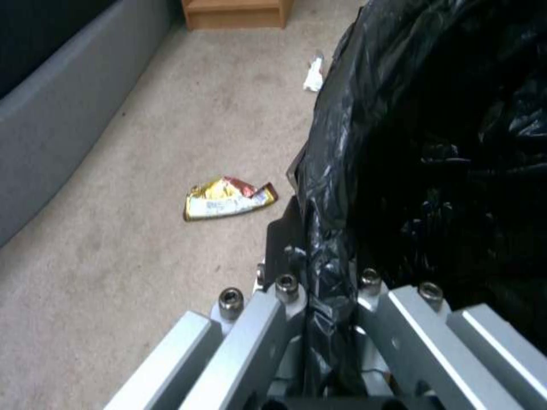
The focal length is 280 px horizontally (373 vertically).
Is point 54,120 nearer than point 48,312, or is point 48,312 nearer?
point 48,312

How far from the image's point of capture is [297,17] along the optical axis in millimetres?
1073

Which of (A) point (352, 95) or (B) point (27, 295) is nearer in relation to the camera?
(A) point (352, 95)

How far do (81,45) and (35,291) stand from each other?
463mm

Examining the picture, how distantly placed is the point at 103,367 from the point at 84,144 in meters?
0.505

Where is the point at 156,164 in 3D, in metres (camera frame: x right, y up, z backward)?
(-0.302, 0.090, -0.733)

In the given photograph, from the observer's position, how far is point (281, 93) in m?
0.827

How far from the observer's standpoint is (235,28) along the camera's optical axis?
108.7cm

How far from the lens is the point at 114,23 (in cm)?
81.4

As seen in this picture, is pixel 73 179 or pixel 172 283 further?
pixel 73 179

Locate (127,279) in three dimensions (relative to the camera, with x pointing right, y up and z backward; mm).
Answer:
(-288, -104, -560)

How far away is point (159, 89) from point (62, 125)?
308 mm

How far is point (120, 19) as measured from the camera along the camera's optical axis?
2.747 ft

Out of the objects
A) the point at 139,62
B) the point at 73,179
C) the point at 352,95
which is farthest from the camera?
the point at 139,62

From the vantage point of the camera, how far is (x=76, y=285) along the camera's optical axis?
56.8cm

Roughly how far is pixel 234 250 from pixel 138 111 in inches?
21.41

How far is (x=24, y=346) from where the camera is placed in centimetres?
51.1

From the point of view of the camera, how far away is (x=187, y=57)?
1.012 m

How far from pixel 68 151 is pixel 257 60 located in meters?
0.591

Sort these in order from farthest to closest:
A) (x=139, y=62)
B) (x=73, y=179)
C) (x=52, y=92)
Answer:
(x=139, y=62) > (x=73, y=179) > (x=52, y=92)

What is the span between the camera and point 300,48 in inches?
37.54

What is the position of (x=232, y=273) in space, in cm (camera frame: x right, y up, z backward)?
(-7.4, -9.1, -53.8)

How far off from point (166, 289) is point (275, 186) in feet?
0.921
